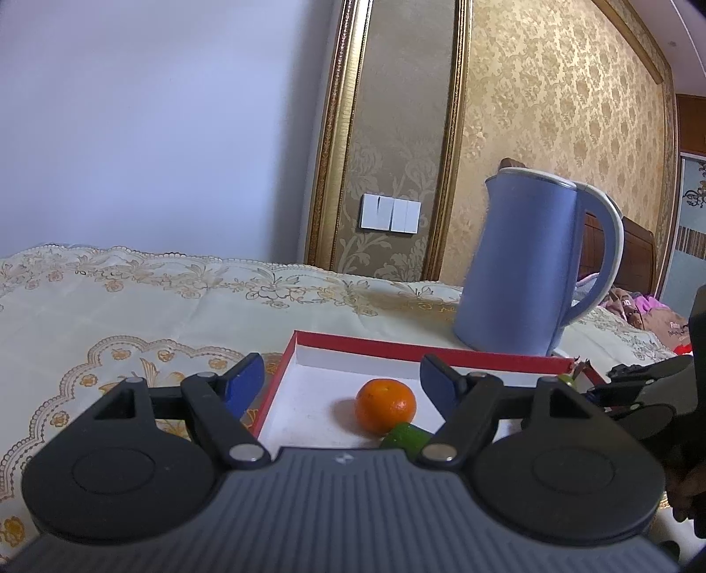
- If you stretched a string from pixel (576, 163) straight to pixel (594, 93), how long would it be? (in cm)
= 45.5
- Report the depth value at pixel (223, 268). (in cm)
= 53.2
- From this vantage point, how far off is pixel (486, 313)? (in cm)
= 37.2
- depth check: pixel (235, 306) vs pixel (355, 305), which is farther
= pixel (355, 305)
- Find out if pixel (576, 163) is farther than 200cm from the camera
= No
